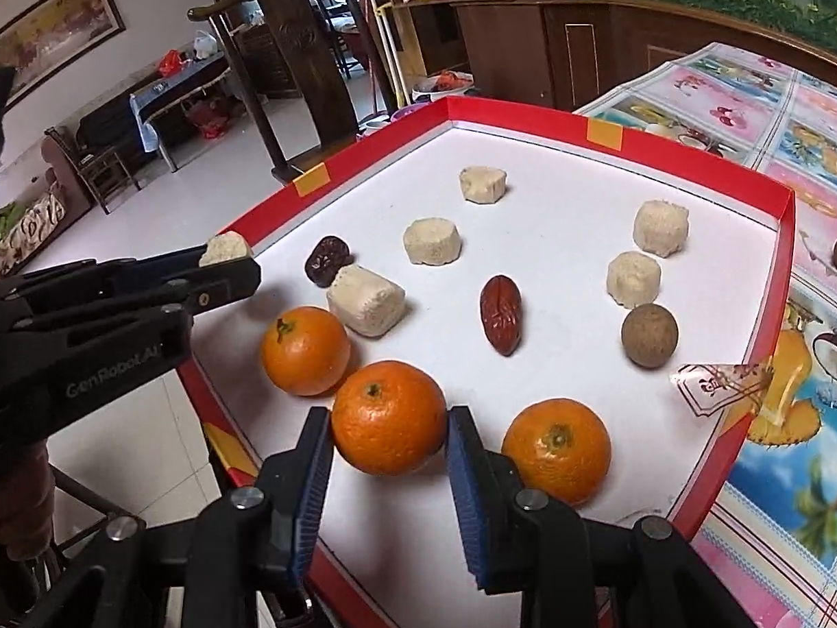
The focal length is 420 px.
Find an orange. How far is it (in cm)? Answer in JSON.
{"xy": [389, 418], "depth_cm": 10.5}
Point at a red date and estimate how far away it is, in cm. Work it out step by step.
Location: (502, 314)
Edge pixels: (480, 317), (523, 314)
Span in the image = √((523 - 480)² + (317 - 314)²) = 43 px
Real span ≈ 1.6 cm
Distance from the camera = focal length · real span / span in the image = 420 · 1.6 / 43 = 15.6 cm
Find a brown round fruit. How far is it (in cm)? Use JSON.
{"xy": [648, 334], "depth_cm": 12.3}
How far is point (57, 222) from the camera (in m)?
3.025
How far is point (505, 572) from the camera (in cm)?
6.3
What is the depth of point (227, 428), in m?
0.153
